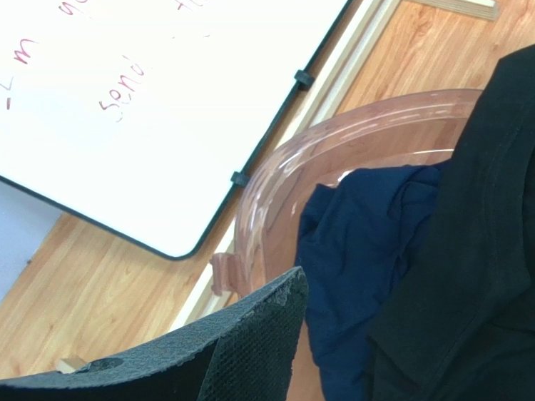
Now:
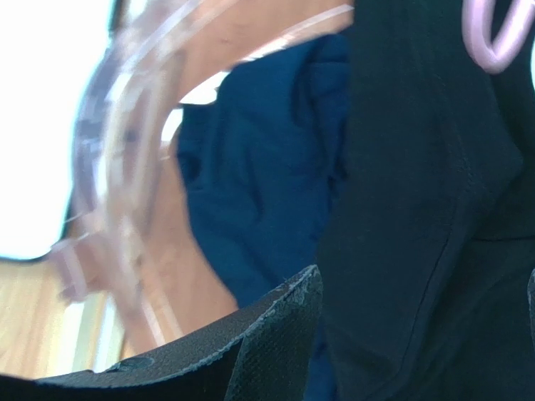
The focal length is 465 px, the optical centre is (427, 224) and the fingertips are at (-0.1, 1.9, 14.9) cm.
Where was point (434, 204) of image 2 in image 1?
[471, 293]
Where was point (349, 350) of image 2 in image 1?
[391, 375]
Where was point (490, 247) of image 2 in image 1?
[498, 330]
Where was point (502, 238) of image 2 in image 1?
[507, 327]
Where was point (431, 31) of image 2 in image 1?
[495, 193]
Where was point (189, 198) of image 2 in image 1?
[298, 245]
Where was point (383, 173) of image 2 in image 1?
[443, 267]
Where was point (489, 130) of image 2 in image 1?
[515, 259]
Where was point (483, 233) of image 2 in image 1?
[496, 320]
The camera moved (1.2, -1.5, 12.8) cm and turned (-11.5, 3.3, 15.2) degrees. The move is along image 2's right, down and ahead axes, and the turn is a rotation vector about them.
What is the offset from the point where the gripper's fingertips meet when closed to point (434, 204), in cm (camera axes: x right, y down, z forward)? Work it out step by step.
Same point in image 1: (471, 293)
Lens distortion: small
With the camera's turn undone = (471, 293) rotated by (11.5, -3.3, -15.2) degrees = (448, 190)
Parallax in x = 448 - 434 = 14 px
Pixels from centre = 448 - 427 = 21 px
Depth = (focal length · move right - pixels from centre · move ahead) / parallax = (465 · 1.2 - 21 · 12.8) / 14 = (558 - 268.8) / 14 = 289.2 / 14 = 20.7 cm
Right of the camera = (x - centre x) · depth / focal length = (434 - 427) · 20.7 / 465 = 0.3 cm
Down from the camera = (y - centre y) · depth / focal length = (204 - 224) · 20.7 / 465 = -0.9 cm
From the fingertips = (right, down, depth) - fingertips = (0.3, -0.9, 20.7) - (-0.1, 1.9, 14.9) = (0.4, -2.8, 5.8) cm
Between the fingers? no
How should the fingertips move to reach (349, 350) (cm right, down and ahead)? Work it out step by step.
Same point in image 1: (391, 375)
Lens distortion: small
With the camera's turn undone = (391, 375) rotated by (11.5, -3.3, -15.2) degrees = (394, 286)
Parallax in y = 286 - 350 = -64 px
Pixels from centre = 286 - 224 = 62 px
Depth = (focal length · move down - pixels from centre · move ahead) / parallax = (465 · (-1.5) - 62 · 12.8) / (-64) = (-697.5 - 793.6) / (-64) = -1491.1 / (-64) = 23.3 cm
Right of the camera = (x - centre x) · depth / focal length = (349 - 427) · 23.3 / 465 = -3.9 cm
Down from the camera = (y - centre y) · depth / focal length = (350 - 224) · 23.3 / 465 = 6.3 cm
From the fingertips = (right, down, depth) - fingertips = (-3.9, 6.3, 23.3) - (-0.1, 1.9, 14.9) = (-3.8, 4.4, 8.4) cm
Between the fingers? no
